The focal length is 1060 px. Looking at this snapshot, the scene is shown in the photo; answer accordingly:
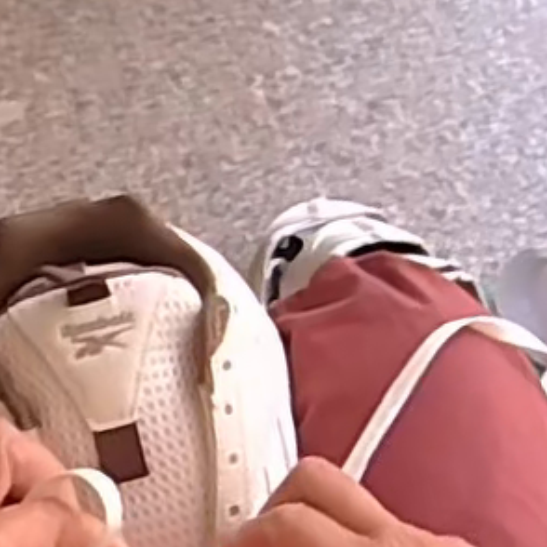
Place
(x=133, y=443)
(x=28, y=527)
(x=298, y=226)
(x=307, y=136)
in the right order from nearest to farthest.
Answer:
(x=28, y=527) → (x=133, y=443) → (x=298, y=226) → (x=307, y=136)

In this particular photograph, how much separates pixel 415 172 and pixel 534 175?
119 mm

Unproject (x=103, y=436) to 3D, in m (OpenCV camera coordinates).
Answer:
(-0.057, 0.055, 0.380)

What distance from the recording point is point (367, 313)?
0.445 m

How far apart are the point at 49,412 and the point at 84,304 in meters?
0.038

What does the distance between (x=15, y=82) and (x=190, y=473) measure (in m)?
0.766

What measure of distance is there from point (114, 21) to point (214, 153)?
20.6 centimetres

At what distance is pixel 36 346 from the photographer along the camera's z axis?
38.5cm

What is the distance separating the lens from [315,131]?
103.9 centimetres

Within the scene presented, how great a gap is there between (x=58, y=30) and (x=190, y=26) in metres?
0.135

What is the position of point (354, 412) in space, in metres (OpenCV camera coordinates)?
(0.032, 0.054, 0.428)

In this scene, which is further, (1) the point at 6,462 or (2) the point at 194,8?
(2) the point at 194,8

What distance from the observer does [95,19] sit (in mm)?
1117

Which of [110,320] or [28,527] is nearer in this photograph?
[28,527]

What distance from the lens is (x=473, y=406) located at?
0.419m

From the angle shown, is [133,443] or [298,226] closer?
[133,443]

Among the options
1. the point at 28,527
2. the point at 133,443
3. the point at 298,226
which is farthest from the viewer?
the point at 298,226

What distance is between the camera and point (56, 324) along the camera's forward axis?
38.6 centimetres

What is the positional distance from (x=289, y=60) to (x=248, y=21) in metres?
0.072

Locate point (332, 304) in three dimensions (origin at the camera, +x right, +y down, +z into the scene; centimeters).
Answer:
(2.5, 1.3, 45.7)

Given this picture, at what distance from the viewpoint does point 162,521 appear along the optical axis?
14.98 inches

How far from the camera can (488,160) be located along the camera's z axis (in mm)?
1028

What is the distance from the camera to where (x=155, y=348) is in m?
0.389
